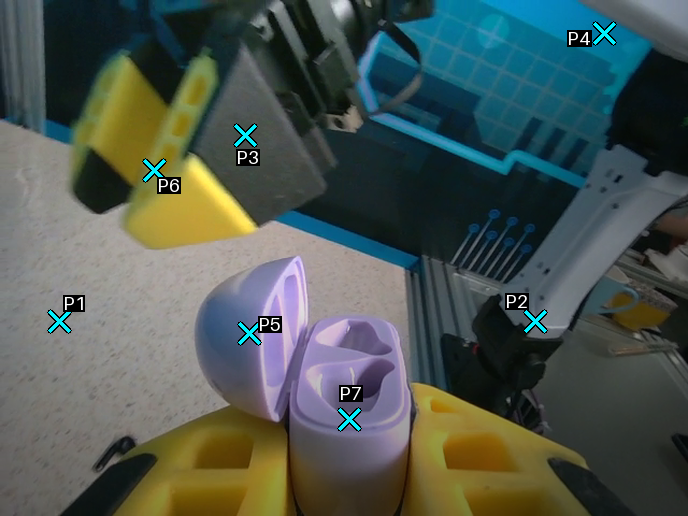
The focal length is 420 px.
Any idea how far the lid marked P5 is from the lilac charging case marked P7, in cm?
2.0

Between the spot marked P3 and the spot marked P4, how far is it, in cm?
65.9

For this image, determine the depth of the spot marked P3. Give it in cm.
13.3

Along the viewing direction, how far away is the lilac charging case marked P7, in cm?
6.3

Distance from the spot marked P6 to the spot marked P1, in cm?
37.0

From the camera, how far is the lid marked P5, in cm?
6.4

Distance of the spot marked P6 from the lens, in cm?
13.6

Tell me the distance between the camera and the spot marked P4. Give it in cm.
58.1

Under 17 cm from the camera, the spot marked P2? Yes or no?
no

